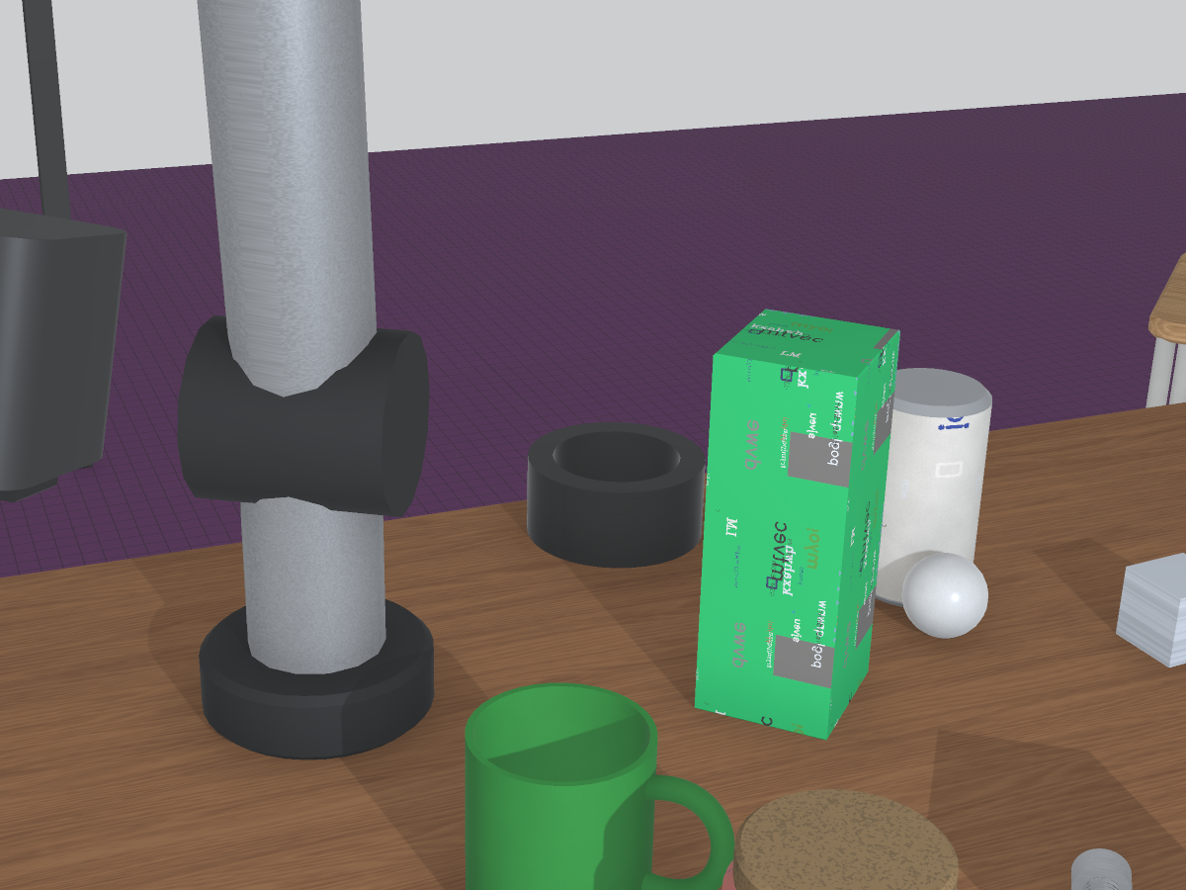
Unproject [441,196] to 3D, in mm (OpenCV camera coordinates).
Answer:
(-405, -664, 4894)

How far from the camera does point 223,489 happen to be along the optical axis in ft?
2.757

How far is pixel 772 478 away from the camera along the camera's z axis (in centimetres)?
85.7

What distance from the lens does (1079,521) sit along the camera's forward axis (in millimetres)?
1137

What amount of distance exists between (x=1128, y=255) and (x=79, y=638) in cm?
395.6

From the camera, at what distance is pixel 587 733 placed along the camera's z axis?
0.783 meters

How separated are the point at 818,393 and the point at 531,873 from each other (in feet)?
0.836

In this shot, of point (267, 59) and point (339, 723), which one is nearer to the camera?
point (267, 59)

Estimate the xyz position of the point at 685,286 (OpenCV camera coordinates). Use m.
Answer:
(0.213, -0.366, 4.232)

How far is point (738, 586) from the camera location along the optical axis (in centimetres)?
88.5

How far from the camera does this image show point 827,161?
210.35 inches

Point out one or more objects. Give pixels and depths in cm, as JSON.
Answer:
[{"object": "box", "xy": [794, 518], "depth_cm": 86.0}, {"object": "can", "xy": [932, 473], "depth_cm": 98.9}]

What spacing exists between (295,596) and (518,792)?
0.636ft

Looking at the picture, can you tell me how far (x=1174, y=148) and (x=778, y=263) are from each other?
6.038 feet

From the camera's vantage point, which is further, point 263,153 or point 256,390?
point 256,390

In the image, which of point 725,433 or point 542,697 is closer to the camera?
point 542,697

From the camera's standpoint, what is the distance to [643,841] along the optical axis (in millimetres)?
742

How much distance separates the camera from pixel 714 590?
2.925 ft
